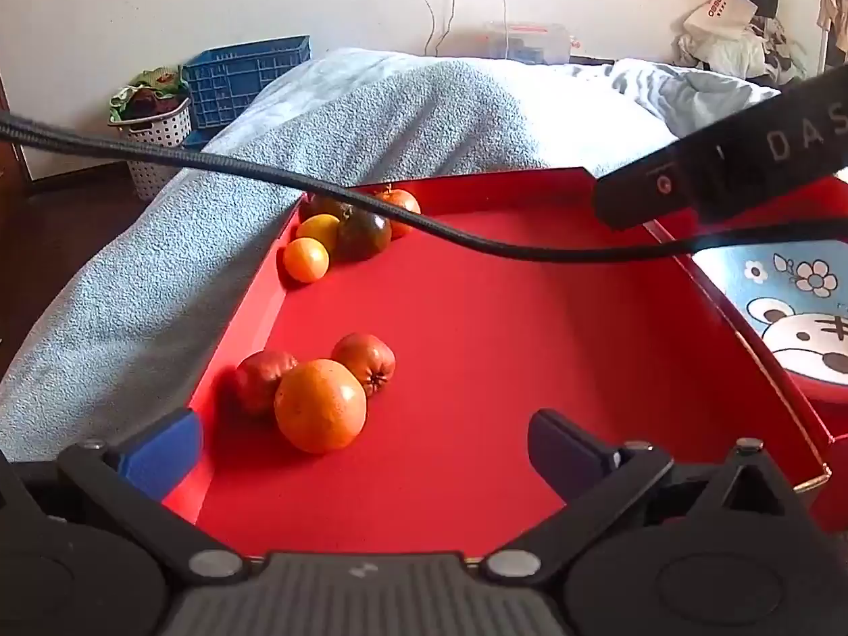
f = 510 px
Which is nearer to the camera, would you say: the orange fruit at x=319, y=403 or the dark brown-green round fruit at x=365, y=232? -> The orange fruit is closer to the camera.
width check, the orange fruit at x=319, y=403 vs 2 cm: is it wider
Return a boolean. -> True
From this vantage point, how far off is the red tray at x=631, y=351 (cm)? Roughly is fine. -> Close to 24 cm.
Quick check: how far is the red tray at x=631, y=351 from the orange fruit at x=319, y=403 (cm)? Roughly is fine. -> roughly 16 cm
